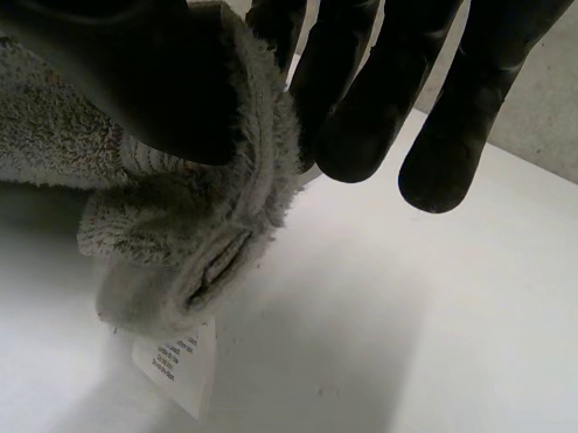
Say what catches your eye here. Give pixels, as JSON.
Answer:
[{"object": "small white care label", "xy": [178, 365]}]

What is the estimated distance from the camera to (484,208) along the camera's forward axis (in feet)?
1.34

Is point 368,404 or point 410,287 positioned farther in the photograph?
point 410,287

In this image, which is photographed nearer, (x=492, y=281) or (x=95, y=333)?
(x=95, y=333)

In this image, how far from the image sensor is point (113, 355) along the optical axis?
6.38 inches

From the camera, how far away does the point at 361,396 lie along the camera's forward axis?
0.606ft

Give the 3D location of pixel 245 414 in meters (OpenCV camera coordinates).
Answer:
(-0.015, 0.069, 0.161)

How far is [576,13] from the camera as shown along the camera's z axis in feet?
1.79

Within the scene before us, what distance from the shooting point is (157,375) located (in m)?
0.16

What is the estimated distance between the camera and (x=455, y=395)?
0.20m

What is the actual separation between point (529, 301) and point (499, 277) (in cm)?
2.4

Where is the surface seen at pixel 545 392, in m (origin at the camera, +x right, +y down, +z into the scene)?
(0.126, 0.086, 0.224)

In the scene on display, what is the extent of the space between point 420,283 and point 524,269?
113 millimetres

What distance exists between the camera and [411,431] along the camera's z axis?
17.8 cm

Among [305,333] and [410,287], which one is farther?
[410,287]

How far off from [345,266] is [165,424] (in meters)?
0.14

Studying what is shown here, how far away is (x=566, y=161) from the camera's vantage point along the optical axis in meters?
0.61
